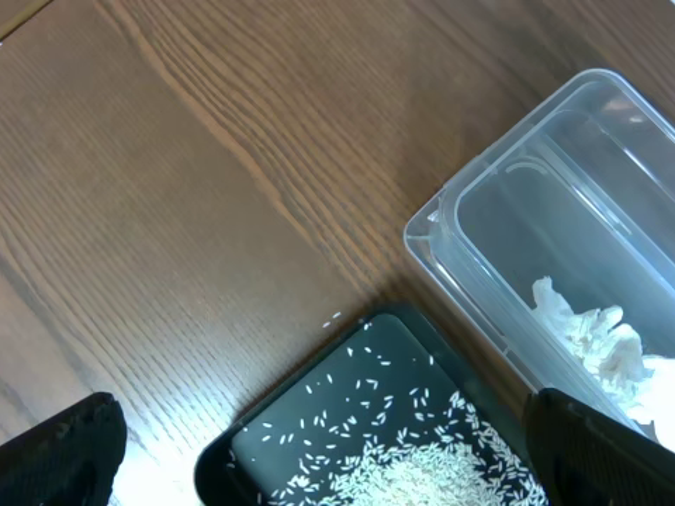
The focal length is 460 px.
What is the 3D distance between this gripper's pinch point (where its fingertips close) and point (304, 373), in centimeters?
24.9

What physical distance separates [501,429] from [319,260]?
0.600 ft

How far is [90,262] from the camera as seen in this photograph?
0.35 meters

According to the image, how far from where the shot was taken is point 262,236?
35.4 centimetres

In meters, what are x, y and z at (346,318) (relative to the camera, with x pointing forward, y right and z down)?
(0.348, 0.006, 0.050)

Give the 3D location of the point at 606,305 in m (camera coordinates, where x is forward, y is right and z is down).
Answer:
(0.354, 0.206, 0.040)

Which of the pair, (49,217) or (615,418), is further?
(49,217)

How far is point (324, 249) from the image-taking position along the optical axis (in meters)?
0.35

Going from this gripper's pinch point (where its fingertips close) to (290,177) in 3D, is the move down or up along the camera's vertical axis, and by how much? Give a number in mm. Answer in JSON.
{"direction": "up", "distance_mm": 93}

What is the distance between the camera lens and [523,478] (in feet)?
1.09

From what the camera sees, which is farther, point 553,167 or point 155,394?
point 553,167

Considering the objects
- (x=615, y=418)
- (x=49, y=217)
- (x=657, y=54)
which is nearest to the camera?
(x=615, y=418)

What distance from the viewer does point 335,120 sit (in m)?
0.37

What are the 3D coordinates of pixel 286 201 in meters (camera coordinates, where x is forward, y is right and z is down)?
(0.358, -0.041, -0.040)

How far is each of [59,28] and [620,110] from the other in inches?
18.36

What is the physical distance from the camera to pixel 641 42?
1.252 feet

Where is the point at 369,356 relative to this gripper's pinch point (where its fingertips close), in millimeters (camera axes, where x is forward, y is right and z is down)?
(245, 28, 43)

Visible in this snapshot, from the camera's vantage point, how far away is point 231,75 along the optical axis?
369 millimetres

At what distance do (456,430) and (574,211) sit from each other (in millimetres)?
192

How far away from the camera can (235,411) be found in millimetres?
337

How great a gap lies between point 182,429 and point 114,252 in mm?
145

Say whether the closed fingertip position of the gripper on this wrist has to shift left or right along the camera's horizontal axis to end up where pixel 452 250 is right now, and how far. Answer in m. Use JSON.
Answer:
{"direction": "right", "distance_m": 0.092}

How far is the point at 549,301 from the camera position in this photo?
0.33 meters

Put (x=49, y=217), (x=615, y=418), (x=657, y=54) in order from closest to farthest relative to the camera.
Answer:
(x=615, y=418) → (x=49, y=217) → (x=657, y=54)

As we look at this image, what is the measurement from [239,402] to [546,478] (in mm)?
281

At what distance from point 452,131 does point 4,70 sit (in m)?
0.37

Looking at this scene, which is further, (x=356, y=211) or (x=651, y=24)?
(x=651, y=24)
